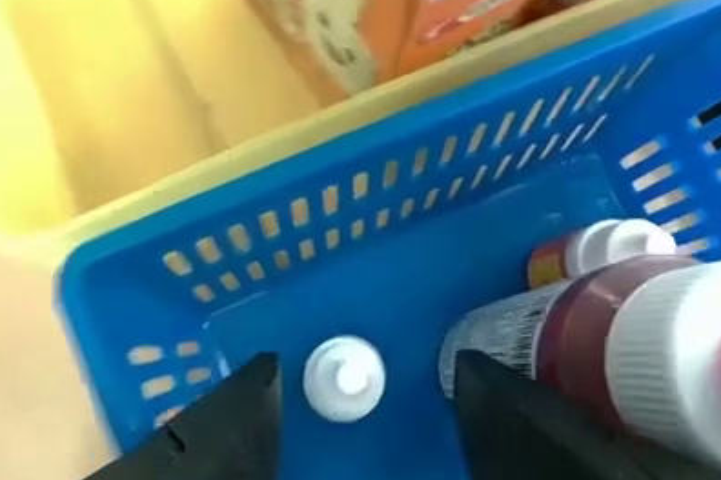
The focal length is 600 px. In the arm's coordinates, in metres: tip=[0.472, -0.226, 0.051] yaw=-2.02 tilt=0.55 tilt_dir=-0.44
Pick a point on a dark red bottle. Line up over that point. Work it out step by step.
Dark red bottle: pixel (692, 368)
Going straight down, the gripper lands at: (377, 384)
Error right in the picture ≈ 0.031 m
Error up in the picture ≈ 0.000 m
Picture right, in the arm's axes = (cos(yaw), sin(yaw)) = (cos(-2.02), sin(-2.02)) = (-0.434, -0.901)
Picture up, in the arm's axes = (-sin(yaw), cos(yaw)) = (0.901, -0.434)
Move = error right × picture right + error up × picture up = 0.031 × (-0.434, -0.901) + 0.000 × (0.901, -0.434) = (-0.013, -0.028) m
New position = tip + move = (0.472, -0.226) + (-0.013, -0.028) = (0.459, -0.254) m
Distance to move = √((-0.013)² + (-0.028)²) = 0.031 m
Lined up already (within 0.02 m)? 0.031 ≥ 0.02, so no
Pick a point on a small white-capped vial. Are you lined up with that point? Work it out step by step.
Small white-capped vial: pixel (345, 377)
Going straight down, the gripper lands at: (377, 384)
Error right in the picture ≈ -0.008 m
Error up in the picture ≈ 0.002 m
Picture right, in the arm's axes = (cos(yaw), sin(yaw)) = (cos(-2.02), sin(-2.02)) = (-0.434, -0.901)
Picture up, in the arm's axes = (-sin(yaw), cos(yaw)) = (0.901, -0.434)
Move = error right × picture right + error up × picture up = -0.008 × (-0.434, -0.901) + 0.002 × (0.901, -0.434) = (0.005, 0.006) m
New position = tip + move = (0.472, -0.226) + (0.005, 0.006) = (0.477, -0.220) m
Distance to move = √(0.005² + 0.006²) = 0.008 m
Lined up (within 0.02 m)? 0.008 < 0.02, so yes
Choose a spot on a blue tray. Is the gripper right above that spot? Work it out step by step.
Blue tray: pixel (166, 268)
Going straight down, the gripper lands at: (377, 384)
Error right in the picture ≈ -0.043 m
Error up in the picture ≈ 0.023 m
Picture right, in the arm's axes = (cos(yaw), sin(yaw)) = (cos(-2.02), sin(-2.02)) = (-0.434, -0.901)
Picture up, in the arm's axes = (-sin(yaw), cos(yaw)) = (0.901, -0.434)
Move = error right × picture right + error up × picture up = -0.043 × (-0.434, -0.901) + 0.023 × (0.901, -0.434) = (0.039, 0.029) m
New position = tip + move = (0.472, -0.226) + (0.039, 0.029) = (0.511, -0.197) m
Distance to move = √(0.039² + 0.029²) = 0.049 m
Lined up (within 0.02 m)? 0.049 ≥ 0.02, so no
